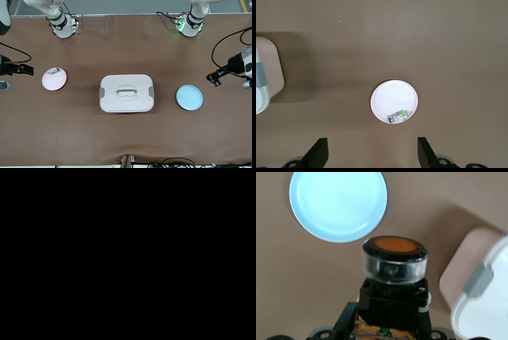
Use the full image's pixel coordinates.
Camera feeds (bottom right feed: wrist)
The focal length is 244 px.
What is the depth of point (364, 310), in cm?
13.1
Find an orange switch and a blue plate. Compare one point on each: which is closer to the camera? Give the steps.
Orange switch: at (394, 261), depth ~ 11.8 cm
Blue plate: at (338, 193), depth ~ 48.5 cm
Comparison: 11.8 < 48.5
Answer: orange switch
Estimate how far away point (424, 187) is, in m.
0.53
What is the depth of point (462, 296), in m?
0.46
